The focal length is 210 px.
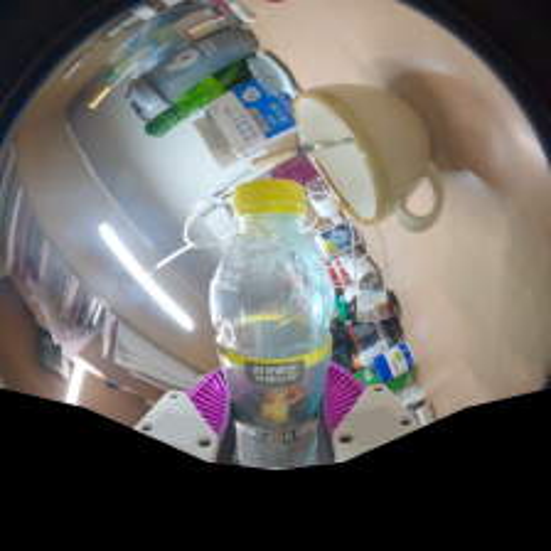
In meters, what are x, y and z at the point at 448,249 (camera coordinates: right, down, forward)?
(0.149, -0.021, 0.140)

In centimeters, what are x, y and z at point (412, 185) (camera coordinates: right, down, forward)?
(7.9, -5.2, 9.9)

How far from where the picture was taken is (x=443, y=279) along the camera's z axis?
167 millimetres

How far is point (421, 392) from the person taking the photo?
356mm

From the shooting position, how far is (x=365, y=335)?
0.51 m

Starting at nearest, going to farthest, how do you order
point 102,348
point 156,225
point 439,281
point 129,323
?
point 439,281 < point 129,323 < point 102,348 < point 156,225

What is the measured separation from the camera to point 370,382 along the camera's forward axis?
423mm

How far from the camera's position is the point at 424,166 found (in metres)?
0.09

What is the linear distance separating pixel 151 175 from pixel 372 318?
69.5cm

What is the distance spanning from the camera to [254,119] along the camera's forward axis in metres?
0.28

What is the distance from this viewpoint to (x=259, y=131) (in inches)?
11.53

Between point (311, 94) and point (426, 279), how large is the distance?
224mm

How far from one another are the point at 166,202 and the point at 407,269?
647mm

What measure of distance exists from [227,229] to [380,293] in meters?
0.48

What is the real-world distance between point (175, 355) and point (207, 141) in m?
0.43

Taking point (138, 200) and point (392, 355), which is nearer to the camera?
point (392, 355)

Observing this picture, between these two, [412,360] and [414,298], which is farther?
[412,360]

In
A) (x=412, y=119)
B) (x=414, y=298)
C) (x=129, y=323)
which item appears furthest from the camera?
(x=129, y=323)

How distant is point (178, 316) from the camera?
437mm

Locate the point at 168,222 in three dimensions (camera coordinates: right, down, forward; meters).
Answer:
(-0.346, -0.165, 0.612)

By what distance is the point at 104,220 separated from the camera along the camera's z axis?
0.36 metres

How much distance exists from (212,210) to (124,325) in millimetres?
425

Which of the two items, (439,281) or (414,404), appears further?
(414,404)
